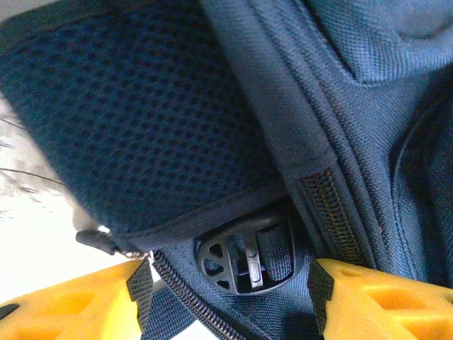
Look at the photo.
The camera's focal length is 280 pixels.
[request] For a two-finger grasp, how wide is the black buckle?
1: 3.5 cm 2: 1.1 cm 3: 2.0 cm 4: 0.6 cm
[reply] 1
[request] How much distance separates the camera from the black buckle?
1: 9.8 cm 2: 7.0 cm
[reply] 1
